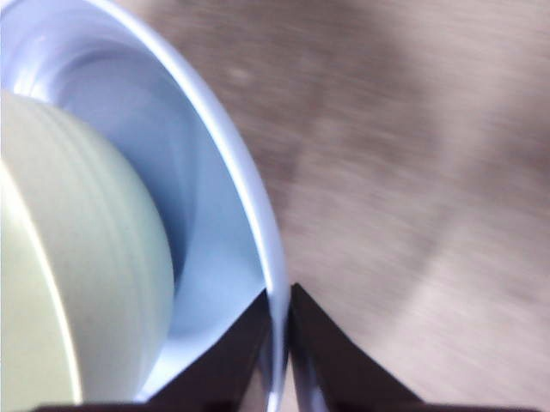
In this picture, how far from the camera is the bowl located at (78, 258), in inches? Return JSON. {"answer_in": 3.9}
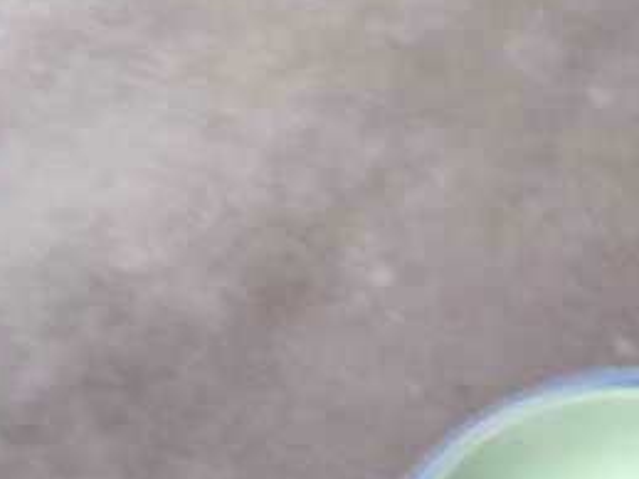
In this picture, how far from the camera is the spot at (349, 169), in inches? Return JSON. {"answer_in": 22.6}
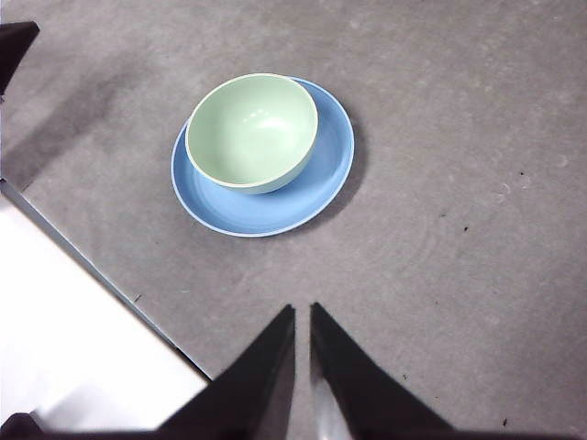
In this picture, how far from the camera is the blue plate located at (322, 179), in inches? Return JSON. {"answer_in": 17.2}
